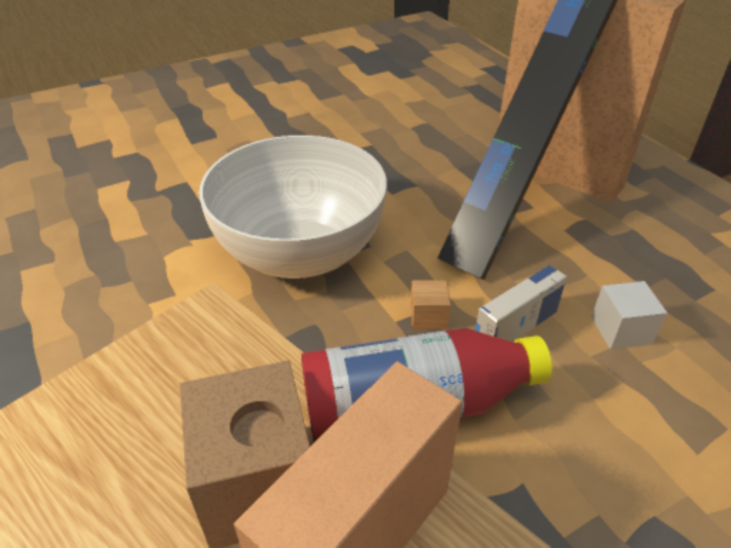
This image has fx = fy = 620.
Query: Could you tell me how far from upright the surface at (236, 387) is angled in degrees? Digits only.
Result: 90
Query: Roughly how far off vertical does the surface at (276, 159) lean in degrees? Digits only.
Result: 11
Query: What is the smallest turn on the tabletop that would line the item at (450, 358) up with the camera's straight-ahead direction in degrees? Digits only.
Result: 79
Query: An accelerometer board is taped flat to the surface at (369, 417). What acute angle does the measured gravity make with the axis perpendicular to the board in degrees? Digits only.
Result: 0
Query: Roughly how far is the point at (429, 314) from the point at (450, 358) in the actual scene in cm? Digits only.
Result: 8.2
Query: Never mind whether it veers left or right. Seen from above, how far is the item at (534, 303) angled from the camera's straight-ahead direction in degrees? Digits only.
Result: 52
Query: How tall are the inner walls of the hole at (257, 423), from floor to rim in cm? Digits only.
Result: 0.9
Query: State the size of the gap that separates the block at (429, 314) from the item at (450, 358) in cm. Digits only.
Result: 3.4
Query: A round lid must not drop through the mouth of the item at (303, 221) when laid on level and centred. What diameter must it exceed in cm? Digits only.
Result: 13.5
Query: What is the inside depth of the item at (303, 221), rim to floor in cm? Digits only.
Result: 6.3
